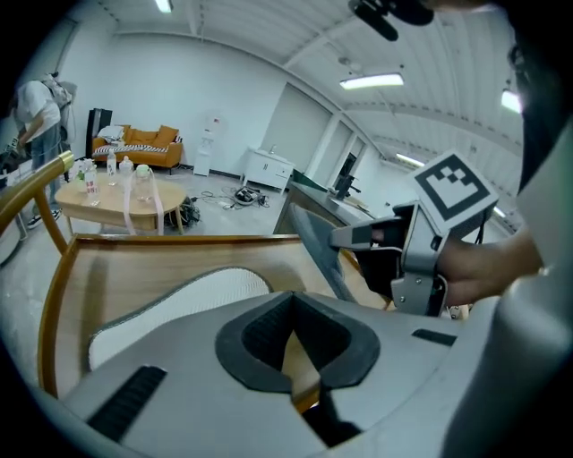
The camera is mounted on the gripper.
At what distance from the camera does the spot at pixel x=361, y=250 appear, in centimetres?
The depth is 14.3 centimetres.
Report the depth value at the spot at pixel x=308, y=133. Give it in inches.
It's roughly 119.2 inches from the lens.
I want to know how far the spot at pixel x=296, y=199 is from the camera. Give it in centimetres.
68.2 centimetres, roughly.
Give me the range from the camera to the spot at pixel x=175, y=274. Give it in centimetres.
Maybe 16.6 centimetres.
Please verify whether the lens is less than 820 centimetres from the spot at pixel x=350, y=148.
yes
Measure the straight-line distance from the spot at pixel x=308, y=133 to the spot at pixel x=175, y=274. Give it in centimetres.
My estimate is 381.7 centimetres.
